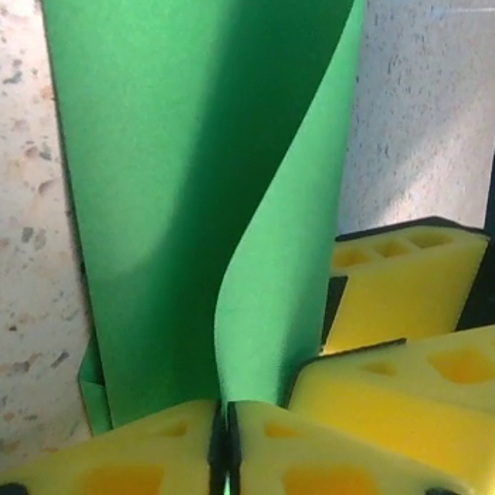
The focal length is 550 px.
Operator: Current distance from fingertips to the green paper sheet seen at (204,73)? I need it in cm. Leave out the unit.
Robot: 6.0
